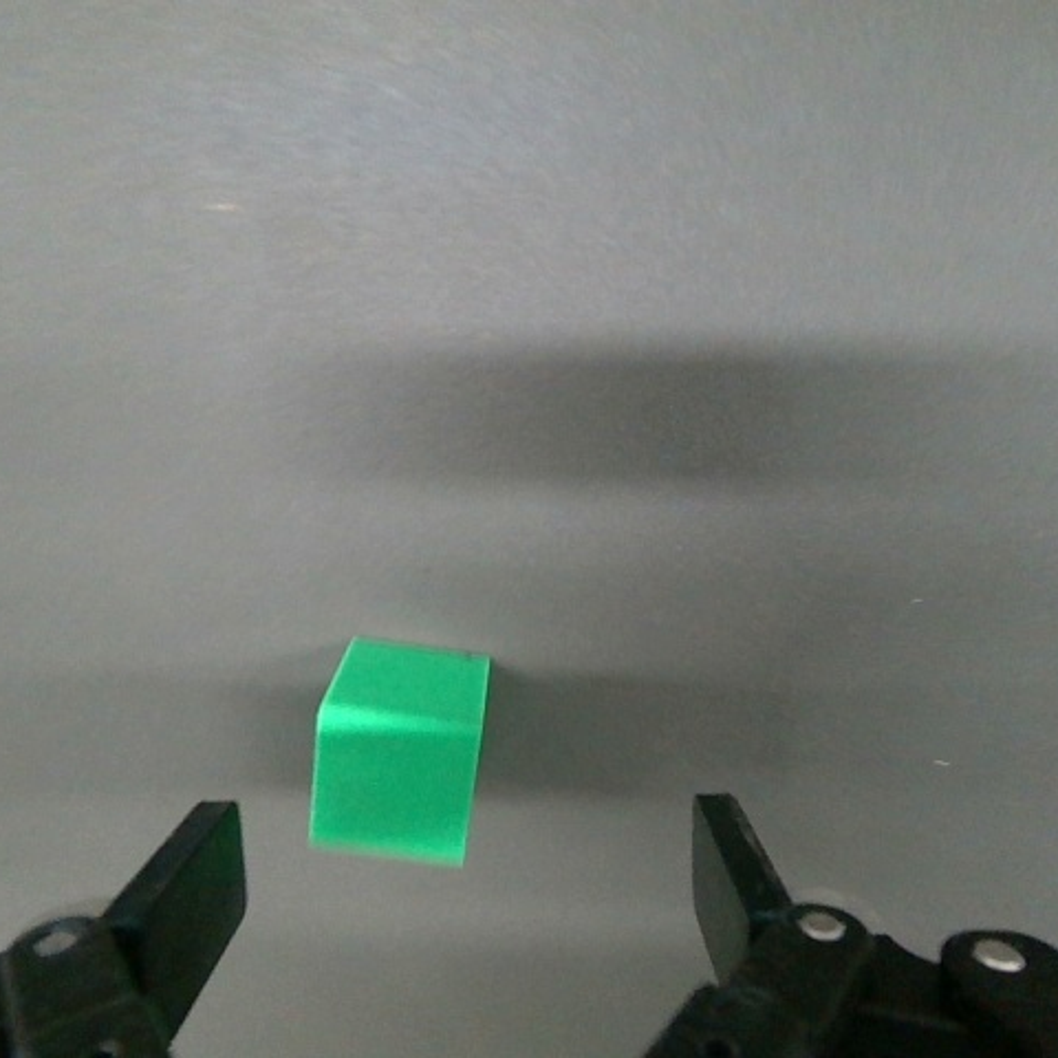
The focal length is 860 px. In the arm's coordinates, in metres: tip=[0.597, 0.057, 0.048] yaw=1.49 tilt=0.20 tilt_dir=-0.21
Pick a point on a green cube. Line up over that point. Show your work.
Green cube: at (400, 750)
Spot straight below the gripper: (478, 808)
Offset right in the image ≈ -0.016 m
Offset up in the image ≈ 0.014 m
Image right, in the arm's axes = (cos(yaw), sin(yaw)) = (cos(1.49), sin(1.49)) = (0.081, 0.997)
Image up, in the arm's axes = (-sin(yaw), cos(yaw)) = (-0.997, 0.081)
Move = offset right × image right + offset up × image up = -0.016 × (0.081, 0.997) + 0.014 × (-0.997, 0.081) = (-0.015, -0.015) m
Target = tip + move = (0.597, 0.057) + (-0.015, -0.015) = (0.582, 0.042) m
Distance to move = √((-0.015)² + (-0.015)²) = 0.021 m
Already lined up (within 0.02 m)? 0.021 ≥ 0.02, so no
